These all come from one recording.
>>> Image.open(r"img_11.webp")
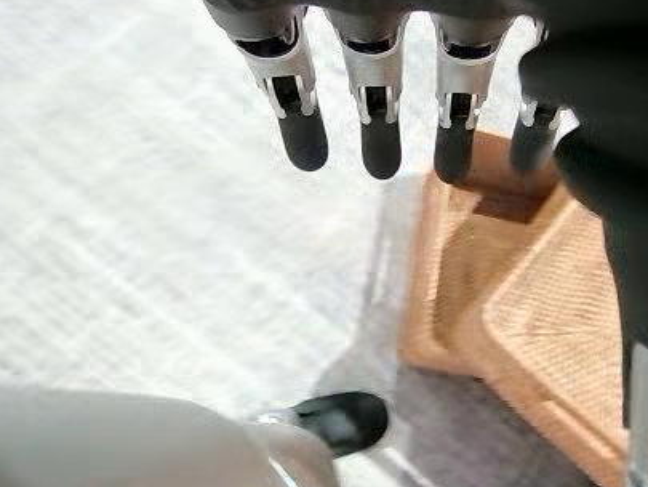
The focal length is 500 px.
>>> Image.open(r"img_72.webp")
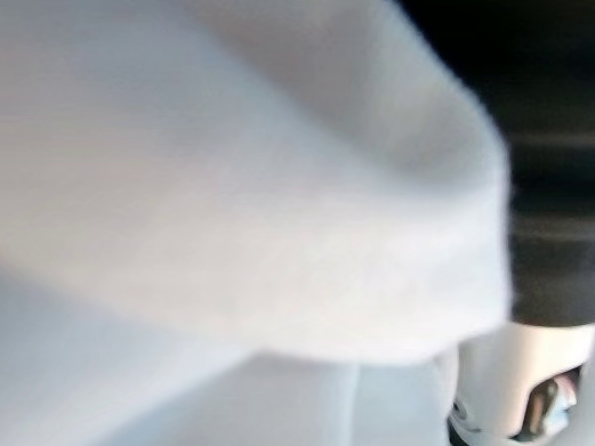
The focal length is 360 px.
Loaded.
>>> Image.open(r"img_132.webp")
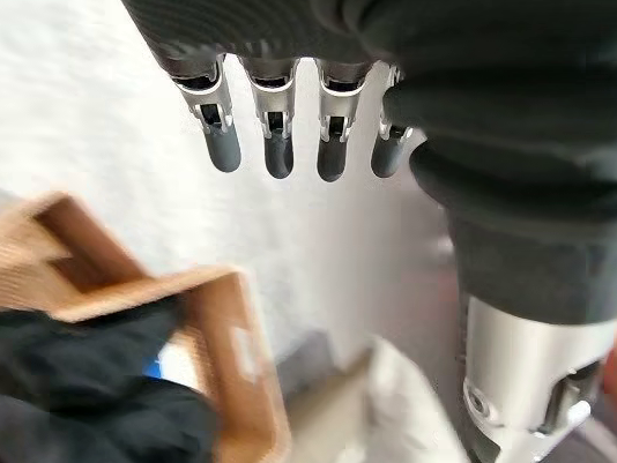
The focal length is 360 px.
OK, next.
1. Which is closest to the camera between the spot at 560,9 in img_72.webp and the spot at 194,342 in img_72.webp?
The spot at 194,342 in img_72.webp
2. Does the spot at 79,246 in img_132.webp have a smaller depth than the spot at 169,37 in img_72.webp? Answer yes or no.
No
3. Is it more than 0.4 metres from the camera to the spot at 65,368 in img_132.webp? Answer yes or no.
No
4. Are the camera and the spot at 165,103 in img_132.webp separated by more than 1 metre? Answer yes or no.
No
